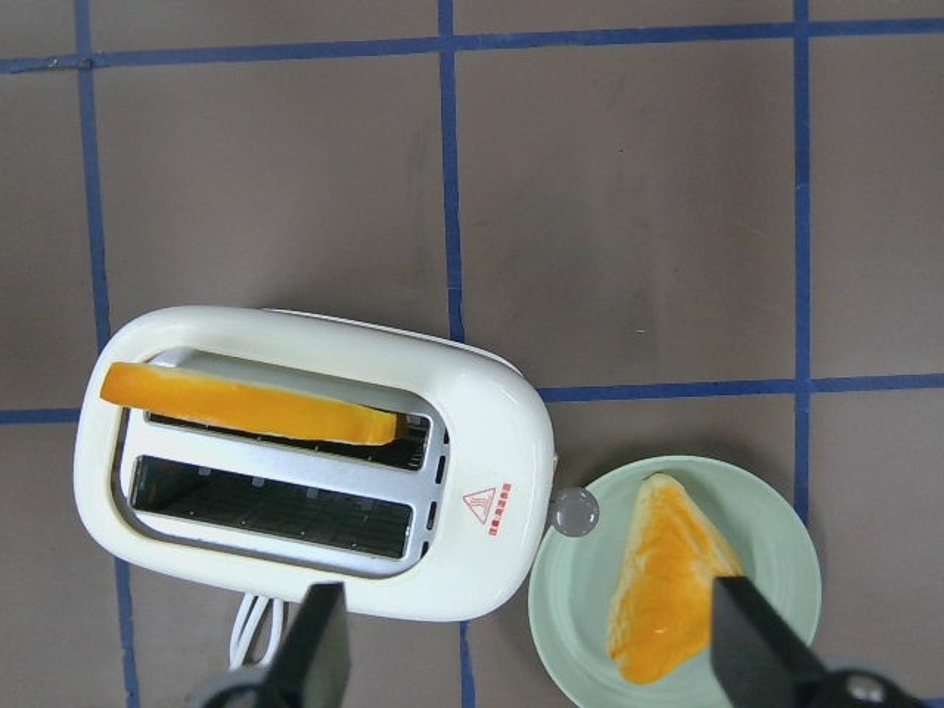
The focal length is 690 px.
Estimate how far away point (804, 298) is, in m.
0.471
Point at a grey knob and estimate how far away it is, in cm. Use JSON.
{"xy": [573, 509], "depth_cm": 33.6}
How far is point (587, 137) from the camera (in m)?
0.462
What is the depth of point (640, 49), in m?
0.457
